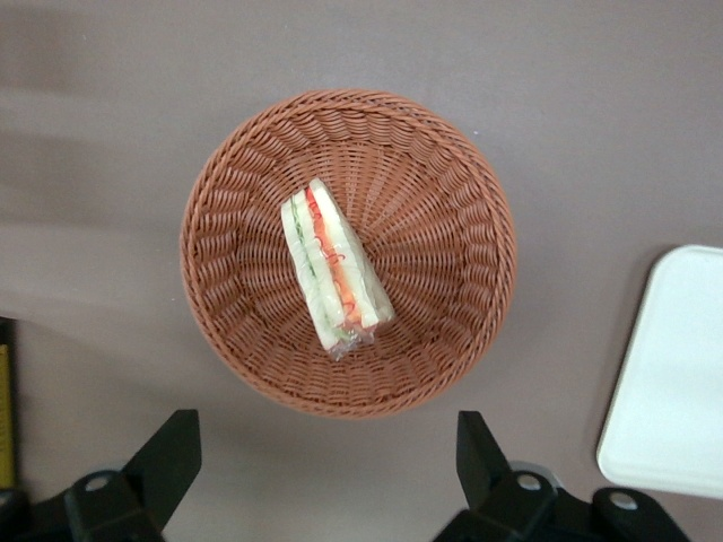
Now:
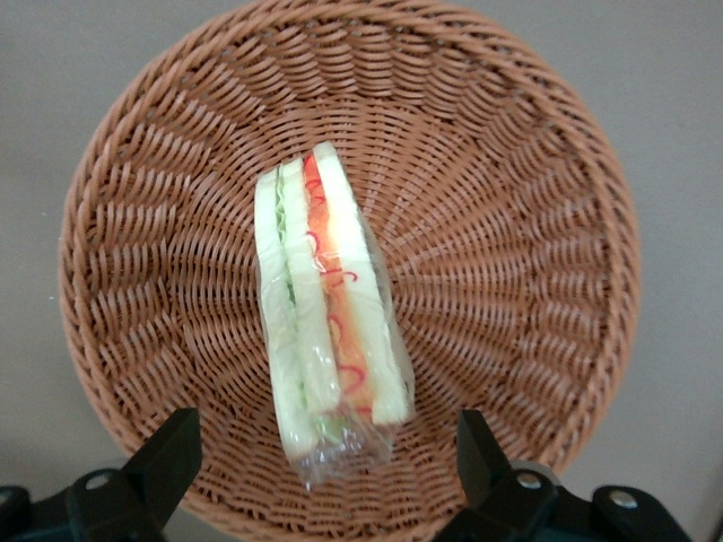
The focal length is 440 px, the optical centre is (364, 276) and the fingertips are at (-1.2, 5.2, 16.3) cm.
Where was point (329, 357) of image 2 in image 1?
[336, 299]
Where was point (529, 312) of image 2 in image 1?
[463, 253]
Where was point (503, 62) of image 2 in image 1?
[405, 118]
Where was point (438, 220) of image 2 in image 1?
[393, 209]
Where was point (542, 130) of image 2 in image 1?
[439, 147]
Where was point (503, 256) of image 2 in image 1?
[439, 222]
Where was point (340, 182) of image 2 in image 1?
[328, 202]
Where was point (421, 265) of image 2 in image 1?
[388, 238]
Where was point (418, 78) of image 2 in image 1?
[362, 128]
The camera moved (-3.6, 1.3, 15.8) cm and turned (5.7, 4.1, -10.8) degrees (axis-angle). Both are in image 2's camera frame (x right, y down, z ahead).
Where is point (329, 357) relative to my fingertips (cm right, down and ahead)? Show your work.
Same point in image 1: (336, 299)
Lens distortion: small
Without the rotation = (336, 299) rotated by (-5.7, -4.1, 10.8) degrees = (296, 335)
Disparity in x = 296 - 329 = -33 px
Pixels from centre = 296 - 364 = -68 px
Depth = (focal length * move right - pixels from centre * move ahead) / disparity = (440 * (-3.6) - (-68) * 15.8) / (-33) = (-1584 - (-1074.4)) / (-33) = -509.6 / (-33) = 15.4 cm
Right of the camera = (x - centre x) * depth / focal length = (329 - 364) * 15.4 / 440 = -1.2 cm
Down from the camera = (y - centre y) * depth / focal length = (357 - 276) * 15.4 / 440 = 2.8 cm
Offset = (right, down, depth) - fingertips = (-1.2, 2.8, 15.4) - (-1.2, 5.2, 16.3) = (0.0, -2.4, -0.9) cm
Between the fingers? no
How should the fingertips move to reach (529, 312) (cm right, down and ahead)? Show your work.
Same point in image 1: (463, 253)
Lens distortion: small
Without the rotation = (463, 253) rotated by (-5.7, -4.1, 10.8) degrees = (429, 312)
Disparity in x = 429 - 529 = -100 px
Pixels from centre = 429 - 364 = 65 px
Depth = (focal length * move right - pixels from centre * move ahead) / disparity = (440 * (-3.6) - 65 * 15.8) / (-100) = (-1584 - 1027) / (-100) = -2611 / (-100) = 26.1 cm
Right of the camera = (x - centre x) * depth / focal length = (529 - 364) * 26.1 / 440 = 9.8 cm
Down from the camera = (y - centre y) * depth / focal length = (312 - 276) * 26.1 / 440 = 2.1 cm
Offset = (right, down, depth) - fingertips = (9.8, 2.1, 26.1) - (-1.2, 5.2, 16.3) = (11.0, -3.1, 9.8) cm
Between the fingers? no
